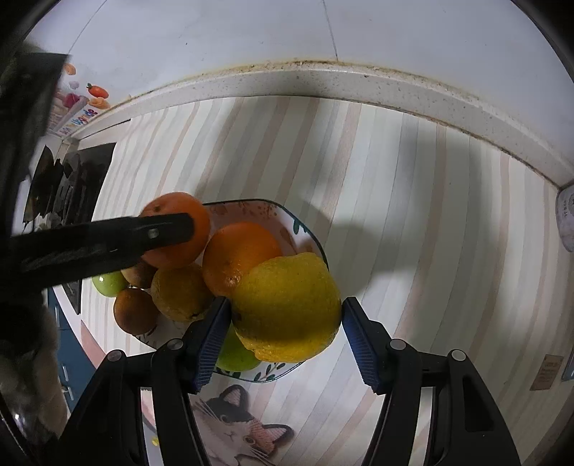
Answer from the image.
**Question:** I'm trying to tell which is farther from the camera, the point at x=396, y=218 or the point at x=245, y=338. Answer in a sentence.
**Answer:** That's the point at x=396, y=218.

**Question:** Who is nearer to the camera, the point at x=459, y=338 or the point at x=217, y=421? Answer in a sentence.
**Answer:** The point at x=459, y=338 is closest.

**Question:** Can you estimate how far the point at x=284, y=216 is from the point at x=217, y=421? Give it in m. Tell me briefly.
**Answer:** Roughly 0.26 m in a straight line.

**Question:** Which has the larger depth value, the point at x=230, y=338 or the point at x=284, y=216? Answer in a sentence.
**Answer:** It's the point at x=284, y=216.

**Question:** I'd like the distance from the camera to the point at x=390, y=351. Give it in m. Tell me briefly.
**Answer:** Somewhere near 0.07 m.

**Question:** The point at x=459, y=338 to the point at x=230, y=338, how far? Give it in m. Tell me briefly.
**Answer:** 0.20 m

